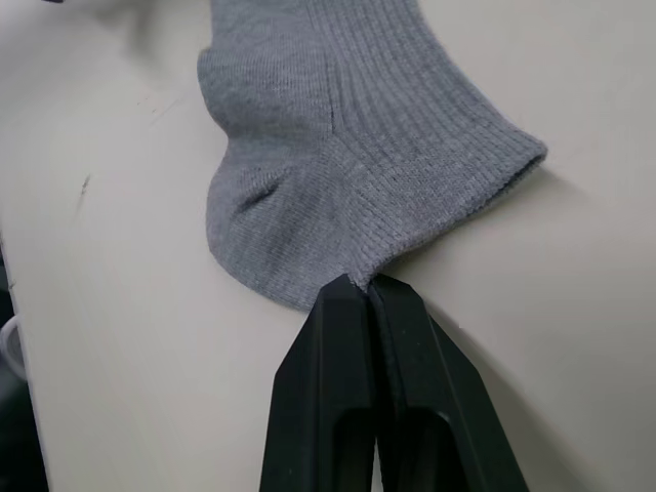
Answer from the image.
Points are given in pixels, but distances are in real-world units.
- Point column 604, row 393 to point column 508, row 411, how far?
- 1.9 cm
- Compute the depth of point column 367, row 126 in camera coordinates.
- 10.9 cm
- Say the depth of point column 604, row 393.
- 7.9 cm
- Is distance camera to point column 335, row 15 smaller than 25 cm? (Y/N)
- Y
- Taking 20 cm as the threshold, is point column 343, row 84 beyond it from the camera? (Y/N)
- N
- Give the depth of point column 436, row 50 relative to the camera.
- 11.2 cm
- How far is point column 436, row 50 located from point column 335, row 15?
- 4.1 cm
